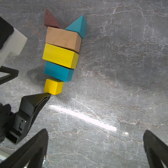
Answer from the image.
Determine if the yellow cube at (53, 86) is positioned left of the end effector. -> yes
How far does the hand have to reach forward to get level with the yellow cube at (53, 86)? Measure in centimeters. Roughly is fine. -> roughly 10 cm
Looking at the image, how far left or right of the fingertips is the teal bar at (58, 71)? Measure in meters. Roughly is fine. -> left 0.07 m
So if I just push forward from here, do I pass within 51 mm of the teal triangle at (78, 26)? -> no
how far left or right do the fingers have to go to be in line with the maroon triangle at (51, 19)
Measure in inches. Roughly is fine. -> left 3 in
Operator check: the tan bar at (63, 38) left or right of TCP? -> left
